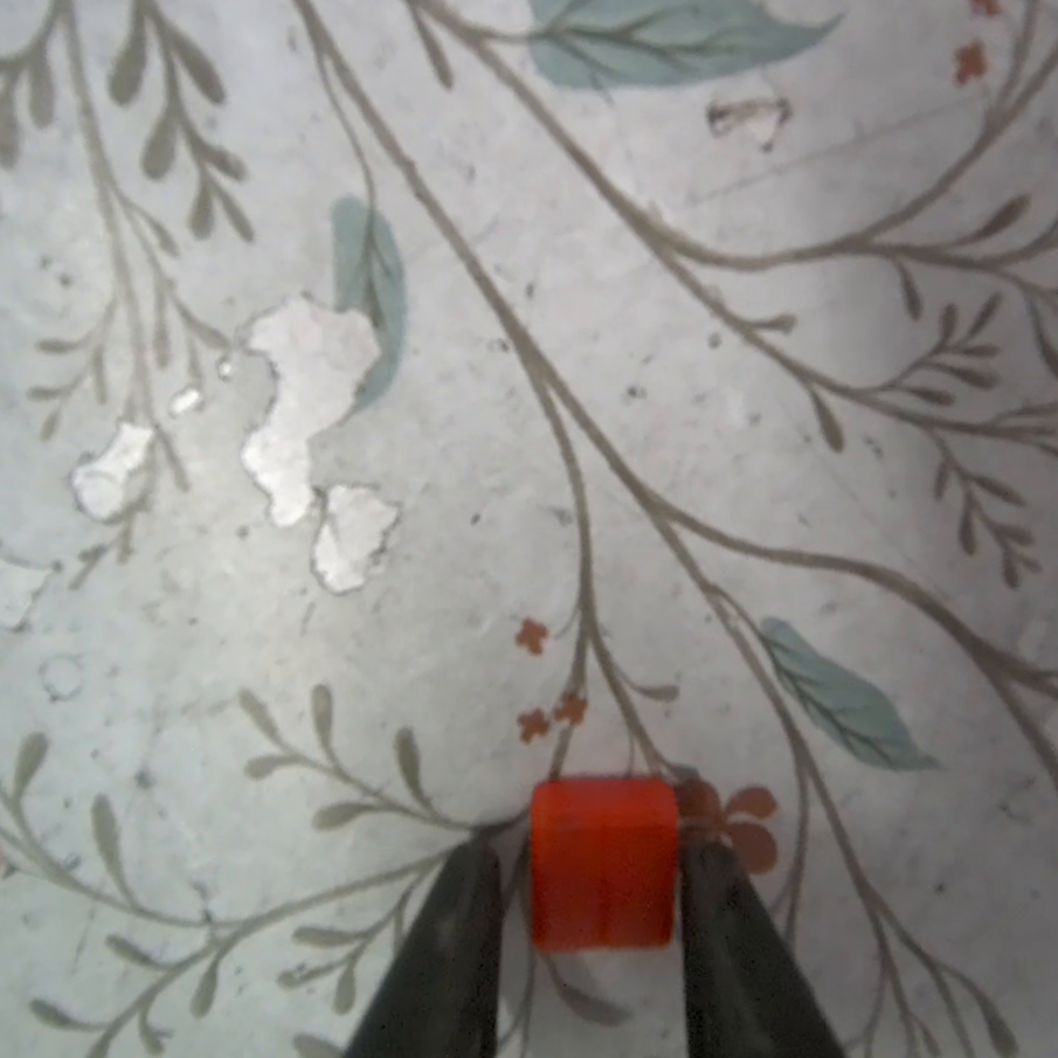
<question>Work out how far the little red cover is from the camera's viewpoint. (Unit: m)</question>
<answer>About 0.091 m from the camera.</answer>
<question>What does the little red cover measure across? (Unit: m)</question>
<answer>About 0.018 m.</answer>
